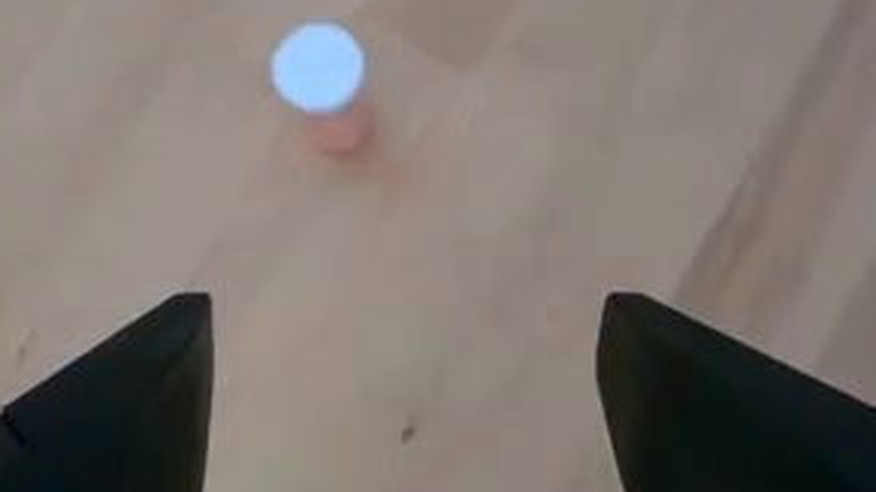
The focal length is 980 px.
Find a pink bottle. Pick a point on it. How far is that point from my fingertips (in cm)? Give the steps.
Where the fingertips would meet: pixel (404, 353), depth ≈ 11.0 cm
Pink bottle: pixel (321, 55), depth ≈ 28.4 cm
Forward = object depth − fingertip depth = 28.4 − 11.0 = 17.4 cm
Right of the fingertips ≈ -0.8 cm
Down from the fingertips ≈ -5.6 cm
Distance = √(forward² + right² + down²) = √(17.4² + (-0.8)² + (-5.6)²) = 18.3 cm
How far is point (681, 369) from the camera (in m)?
0.085
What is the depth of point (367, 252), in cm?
33.1
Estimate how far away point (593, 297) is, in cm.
31.8
